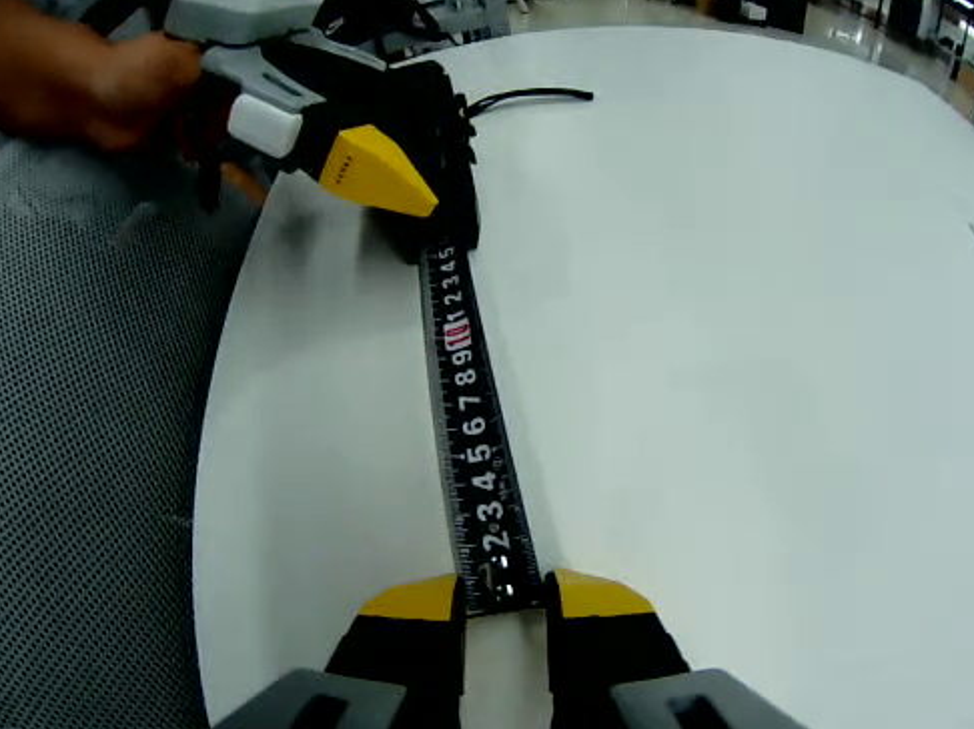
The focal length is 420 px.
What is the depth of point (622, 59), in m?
0.34
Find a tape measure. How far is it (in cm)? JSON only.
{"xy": [500, 575], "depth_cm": 11.4}
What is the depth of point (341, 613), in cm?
12.7
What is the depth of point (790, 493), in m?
0.13
